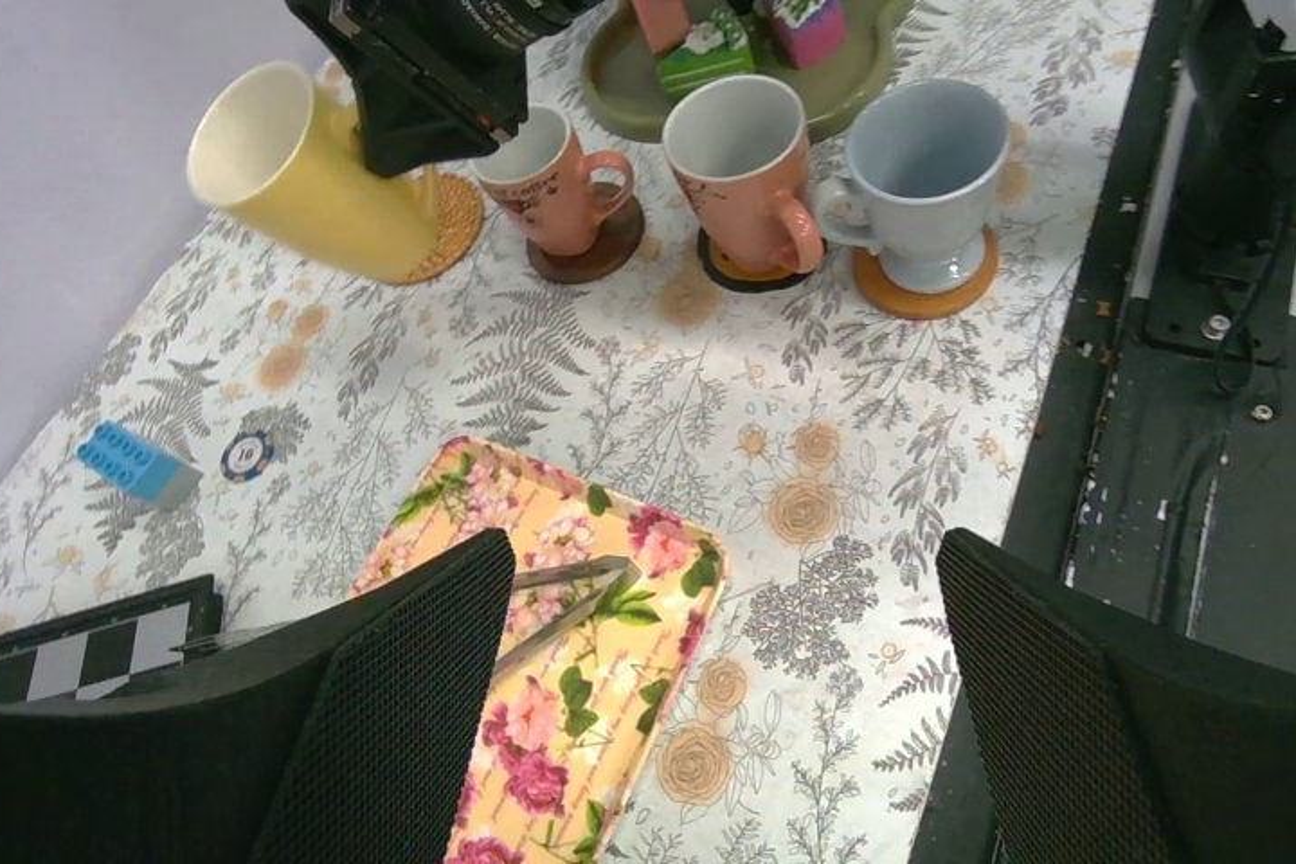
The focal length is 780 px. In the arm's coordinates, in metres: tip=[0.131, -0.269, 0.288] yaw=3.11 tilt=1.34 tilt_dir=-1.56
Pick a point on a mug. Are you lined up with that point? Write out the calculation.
Mug: at (929, 135)
Going straight down, the gripper lands at: (843, 716)
Offset right in the picture: about 0.074 m
Offset up in the picture: about 0.297 m
Picture right, in the arm's axes = (cos(yaw), sin(yaw)) = (cos(3.11), sin(3.11)) = (-1.000, 0.032)
Picture up, in the arm's axes = (-sin(yaw), cos(yaw)) = (-0.032, -1.000)
Move = offset right * picture right + offset up * picture up = 0.074 * (-1.000, 0.032) + 0.297 * (-0.032, -1.000) = (-0.084, -0.295) m
New position = tip + move = (0.131, -0.269) + (-0.084, -0.295) = (0.047, -0.564) m
Length of the move = sqrt((-0.084)^2 + (-0.295)^2) = 0.307 m
Lined up (within 0.02 m)? 0.307 >= 0.02, so no
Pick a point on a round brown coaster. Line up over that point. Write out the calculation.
Round brown coaster: at (564, 269)
Going straight down, the gripper lands at: (843, 716)
Offset right in the picture: about -0.179 m
Offset up in the picture: about 0.304 m
Picture right, in the arm's axes = (cos(yaw), sin(yaw)) = (cos(3.11), sin(3.11)) = (-1.000, 0.032)
Picture up, in the arm's axes = (-sin(yaw), cos(yaw)) = (-0.032, -1.000)
Move = offset right * picture right + offset up * picture up = -0.179 * (-1.000, 0.032) + 0.304 * (-0.032, -1.000) = (0.169, -0.310) m
New position = tip + move = (0.131, -0.269) + (0.169, -0.310) = (0.300, -0.579) m
Length of the move = sqrt(0.169^2 + (-0.310)^2) = 0.353 m
Already lined up (within 0.02 m)? 0.353 >= 0.02, so no
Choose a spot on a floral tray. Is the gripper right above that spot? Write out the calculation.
Floral tray: at (575, 711)
Going straight down, the gripper lands at: (843, 716)
Offset right in the picture: about -0.143 m
Offset up in the picture: about 0.004 m
Picture right, in the arm's axes = (cos(yaw), sin(yaw)) = (cos(3.11), sin(3.11)) = (-1.000, 0.032)
Picture up, in the arm's axes = (-sin(yaw), cos(yaw)) = (-0.032, -1.000)
Move = offset right * picture right + offset up * picture up = -0.143 * (-1.000, 0.032) + 0.004 * (-0.032, -1.000) = (0.143, -0.009) m
New position = tip + move = (0.131, -0.269) + (0.143, -0.009) = (0.274, -0.278) m
Length of the move = sqrt(0.143^2 + (-0.009)^2) = 0.143 m
Lined up (within 0.02 m)? 0.143 >= 0.02, so no
